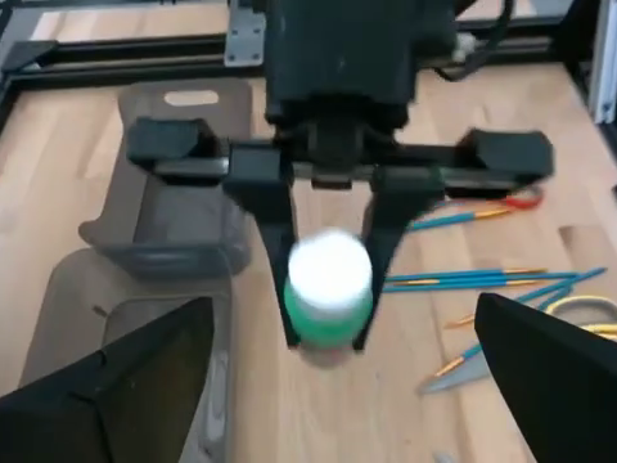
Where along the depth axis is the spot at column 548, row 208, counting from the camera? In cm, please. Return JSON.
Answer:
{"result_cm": 42.6}
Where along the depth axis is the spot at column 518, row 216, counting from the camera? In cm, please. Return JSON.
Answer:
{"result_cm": 42.3}
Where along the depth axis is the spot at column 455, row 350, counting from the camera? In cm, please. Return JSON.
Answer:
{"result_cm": 35.6}
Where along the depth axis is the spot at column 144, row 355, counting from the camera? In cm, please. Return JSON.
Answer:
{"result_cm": 7.1}
